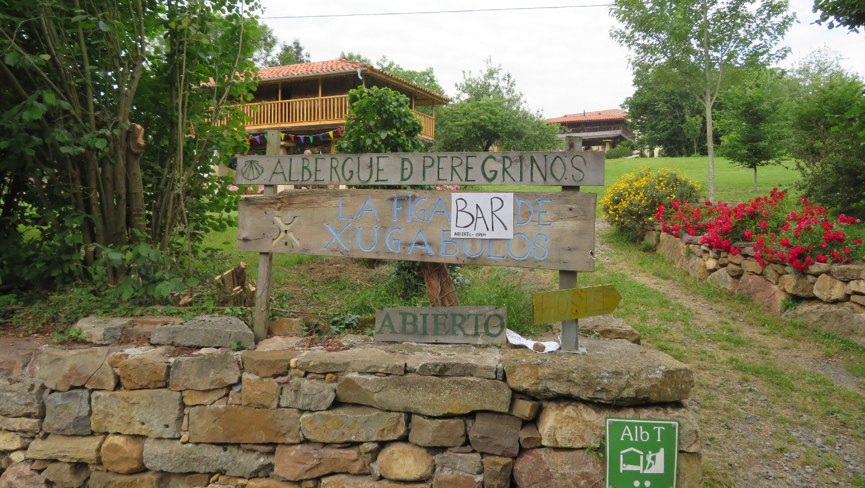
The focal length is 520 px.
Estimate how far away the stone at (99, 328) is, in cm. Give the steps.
Edge pixels: (75, 327), (123, 330)
True size: about 29.7 cm
Size in pixels = sqrt((123 - 75)^2 + (330 - 327)^2) = 48 px
Depth = focal length * true size / size in pixels = 520 * 29.7 / 48 = 321.8 cm
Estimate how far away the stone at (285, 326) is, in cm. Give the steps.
Edge pixels: (267, 327), (301, 327)
True size: about 21.8 cm
Size in pixels = 301 - 267 = 34 px
Depth = focal length * true size / size in pixels = 520 * 21.8 / 34 = 333.4 cm
